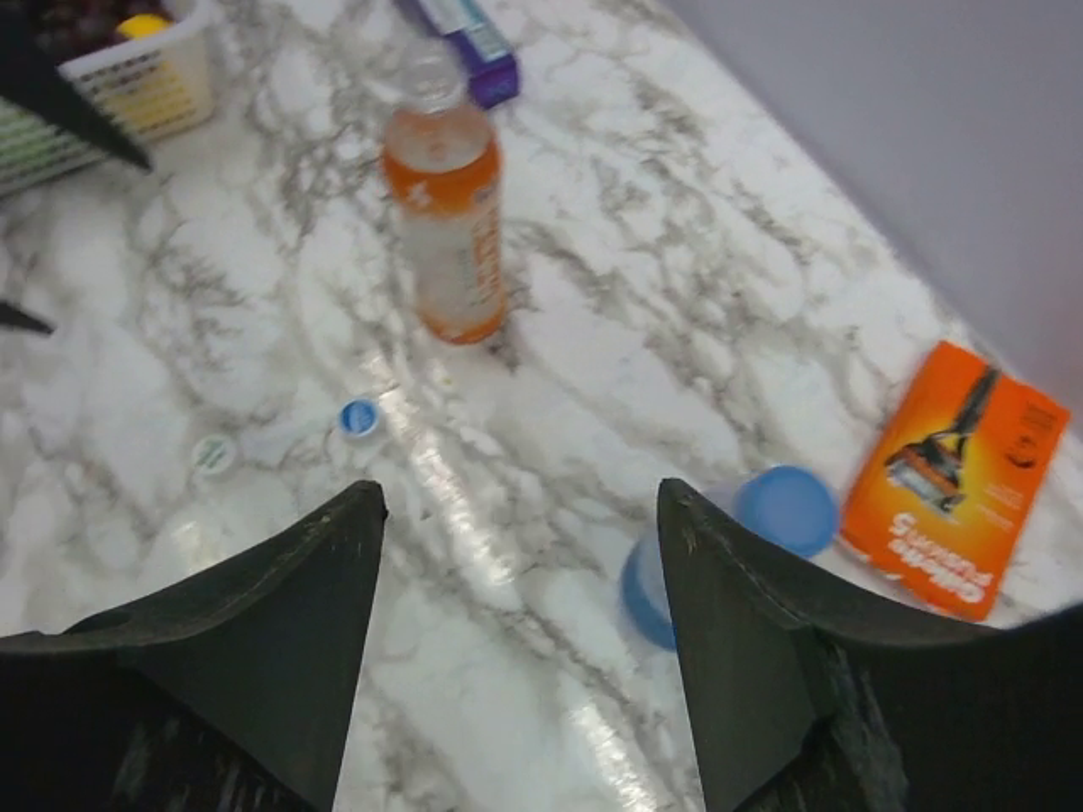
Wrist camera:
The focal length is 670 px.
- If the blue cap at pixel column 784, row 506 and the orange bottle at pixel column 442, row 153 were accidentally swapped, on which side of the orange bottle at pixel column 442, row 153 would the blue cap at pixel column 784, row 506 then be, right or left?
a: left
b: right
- a: left
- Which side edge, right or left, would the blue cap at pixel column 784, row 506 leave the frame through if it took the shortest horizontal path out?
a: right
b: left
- a: right
